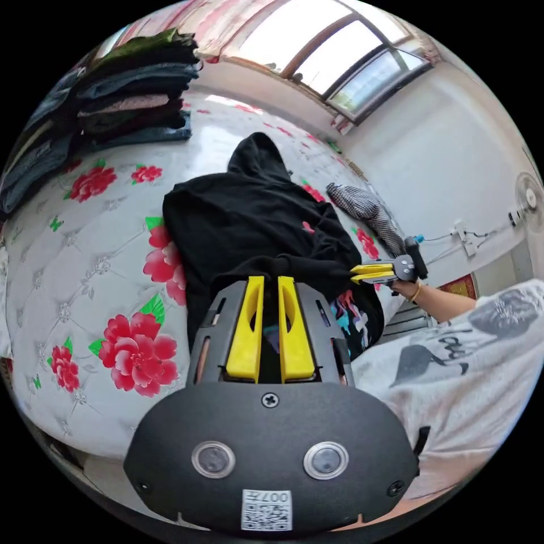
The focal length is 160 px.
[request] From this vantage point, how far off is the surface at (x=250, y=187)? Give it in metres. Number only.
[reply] 0.401
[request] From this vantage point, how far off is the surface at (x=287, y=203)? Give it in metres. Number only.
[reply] 0.446
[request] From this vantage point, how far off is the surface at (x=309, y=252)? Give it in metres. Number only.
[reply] 0.395
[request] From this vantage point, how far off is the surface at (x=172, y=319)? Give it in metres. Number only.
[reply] 0.220
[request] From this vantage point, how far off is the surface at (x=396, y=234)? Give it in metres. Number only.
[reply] 0.805
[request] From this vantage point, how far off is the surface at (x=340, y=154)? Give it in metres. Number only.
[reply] 1.590
